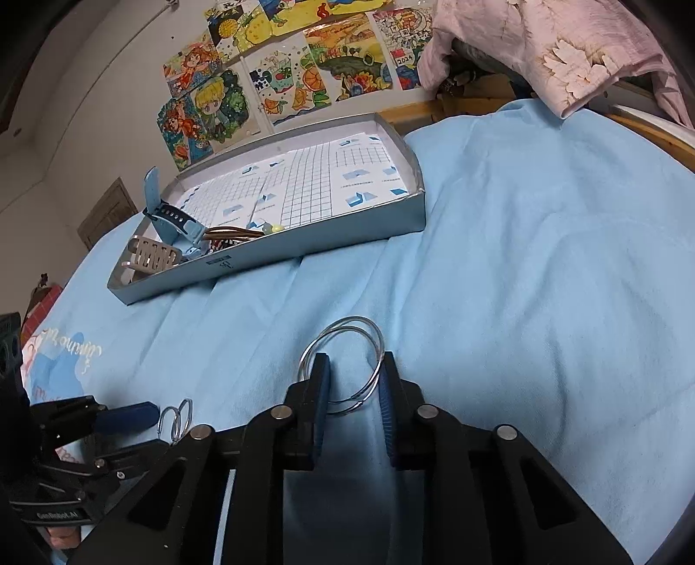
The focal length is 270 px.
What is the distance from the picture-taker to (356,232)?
187 millimetres

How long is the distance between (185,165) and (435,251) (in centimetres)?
137.4

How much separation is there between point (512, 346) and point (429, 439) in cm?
3.8

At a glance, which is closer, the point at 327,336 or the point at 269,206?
the point at 327,336

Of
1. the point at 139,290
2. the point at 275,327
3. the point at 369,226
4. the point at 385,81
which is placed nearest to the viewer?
the point at 275,327

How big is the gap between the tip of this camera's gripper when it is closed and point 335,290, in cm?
4.7

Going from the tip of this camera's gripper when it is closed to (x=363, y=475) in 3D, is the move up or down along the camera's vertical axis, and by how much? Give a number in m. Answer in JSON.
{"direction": "down", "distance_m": 0.032}

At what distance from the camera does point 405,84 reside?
775mm

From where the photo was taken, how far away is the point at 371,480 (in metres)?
0.082

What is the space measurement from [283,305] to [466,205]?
13.2cm

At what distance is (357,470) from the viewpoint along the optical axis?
86 mm

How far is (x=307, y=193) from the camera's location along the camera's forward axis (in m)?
0.254

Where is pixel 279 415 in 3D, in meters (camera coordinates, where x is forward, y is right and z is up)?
(0.073, -0.021, -0.037)

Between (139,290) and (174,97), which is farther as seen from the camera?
(174,97)

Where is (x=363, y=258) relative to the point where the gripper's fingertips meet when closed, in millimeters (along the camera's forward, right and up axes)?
(44, 8, 59)

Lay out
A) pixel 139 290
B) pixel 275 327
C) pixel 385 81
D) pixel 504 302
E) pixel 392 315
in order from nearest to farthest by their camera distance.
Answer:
1. pixel 504 302
2. pixel 392 315
3. pixel 275 327
4. pixel 139 290
5. pixel 385 81

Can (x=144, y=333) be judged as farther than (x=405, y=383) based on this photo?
Yes

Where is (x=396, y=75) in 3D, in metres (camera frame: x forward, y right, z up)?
(0.755, 0.180, 0.828)

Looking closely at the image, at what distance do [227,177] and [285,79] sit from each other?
80.2cm

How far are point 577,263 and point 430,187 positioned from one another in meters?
0.149

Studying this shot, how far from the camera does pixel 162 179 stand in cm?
107.0

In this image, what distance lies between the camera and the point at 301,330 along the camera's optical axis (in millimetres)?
136

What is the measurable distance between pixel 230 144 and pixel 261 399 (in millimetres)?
1218

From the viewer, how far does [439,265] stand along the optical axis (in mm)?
126

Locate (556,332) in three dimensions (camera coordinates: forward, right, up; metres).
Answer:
(0.063, 0.064, -0.012)

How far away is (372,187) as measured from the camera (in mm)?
238

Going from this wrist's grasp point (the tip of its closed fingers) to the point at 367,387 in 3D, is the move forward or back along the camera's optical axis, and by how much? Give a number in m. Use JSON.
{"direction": "back", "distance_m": 0.025}
